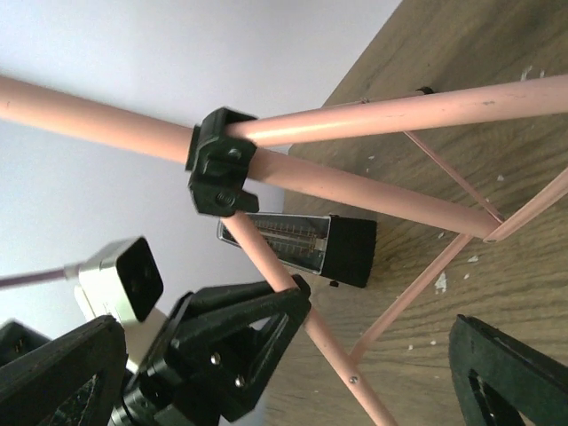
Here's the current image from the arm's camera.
If the metronome were pushed sideways until it fit snugly against the black hub, which way would it travel in the photo, right or left?
a. right
b. left
b. left

Suppose a hand presses on the camera-view left side of the metronome and shoves it sideways; will the metronome go toward the gripper or away from the gripper?
a. toward the gripper
b. away from the gripper
b. away from the gripper

Towing the metronome and the black hub away from the lens together, is the metronome the trailing one?
a. yes
b. no
b. no

Using a depth slice that isolates whichever of the metronome and the black hub is nearer, would the slice contain the black hub?
a. no
b. yes
b. yes

